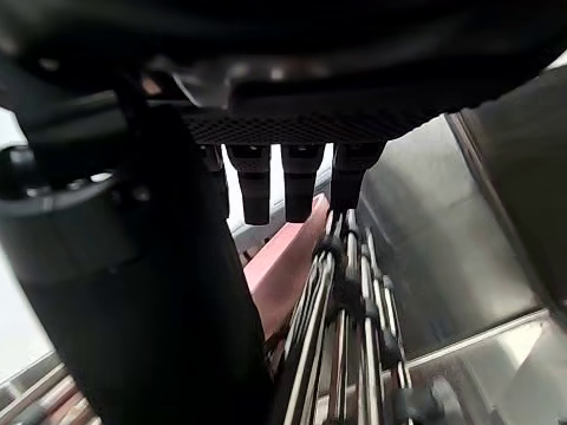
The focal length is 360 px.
### Judging from the image, how far is the spot at pixel (349, 296) from the spot at pixel (499, 252), in millimeters? Number only.
232

### Judging from the image, how far is the spot at pixel (305, 155) from the spot at pixel (406, 268), in millimeters? Number only.
224

### Judging from the image, how far is the spot at pixel (345, 318) from the spot at pixel (311, 307), in millimeters? Number only.
13

### Depth estimate for the spot at pixel (406, 268), please. [millimeters] Number only.
315

